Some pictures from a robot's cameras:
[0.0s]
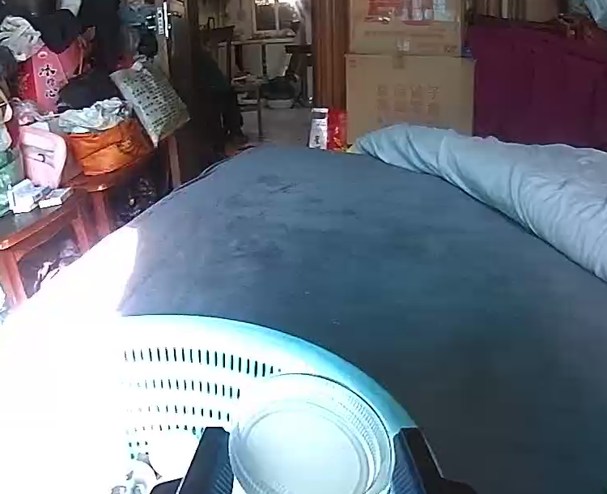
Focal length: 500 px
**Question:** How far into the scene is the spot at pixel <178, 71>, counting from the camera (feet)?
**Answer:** 8.0

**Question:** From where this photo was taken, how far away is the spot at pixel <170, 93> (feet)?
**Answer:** 7.2

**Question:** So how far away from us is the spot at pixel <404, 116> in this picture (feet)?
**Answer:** 5.8

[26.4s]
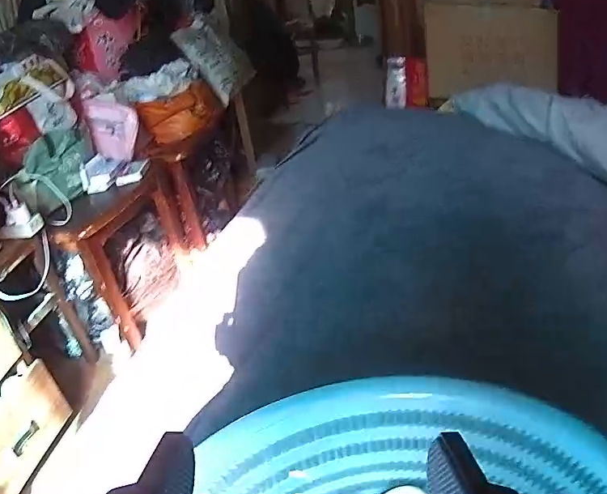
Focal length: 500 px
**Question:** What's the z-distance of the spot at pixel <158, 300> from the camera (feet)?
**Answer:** 5.2

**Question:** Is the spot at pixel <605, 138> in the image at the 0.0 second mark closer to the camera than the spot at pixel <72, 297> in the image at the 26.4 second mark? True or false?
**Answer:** false

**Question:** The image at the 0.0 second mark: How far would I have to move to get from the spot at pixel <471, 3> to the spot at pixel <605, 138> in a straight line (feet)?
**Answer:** 2.6

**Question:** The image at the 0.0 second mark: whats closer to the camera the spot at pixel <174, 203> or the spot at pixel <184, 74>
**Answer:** spot at pixel <174, 203>

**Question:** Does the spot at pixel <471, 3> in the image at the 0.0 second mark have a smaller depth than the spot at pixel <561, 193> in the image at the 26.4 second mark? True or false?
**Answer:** false

